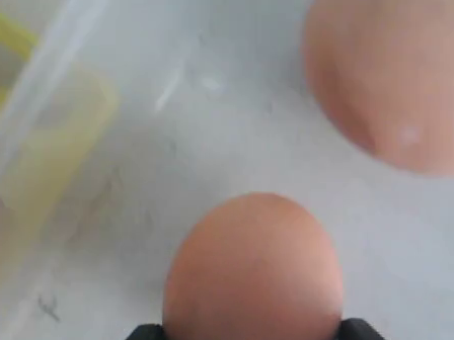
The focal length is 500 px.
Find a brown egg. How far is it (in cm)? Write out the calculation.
Location: (252, 294)
Edges: (164, 304), (341, 304)
Apparent size = 341 − 164 = 177 px
Real size ≈ 4.0 cm
Depth = focal length × real size / apparent size = 500 × 4.0 / 177 = 11.3 cm
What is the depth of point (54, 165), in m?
0.144
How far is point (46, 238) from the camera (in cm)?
15.2
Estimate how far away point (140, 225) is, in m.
0.151
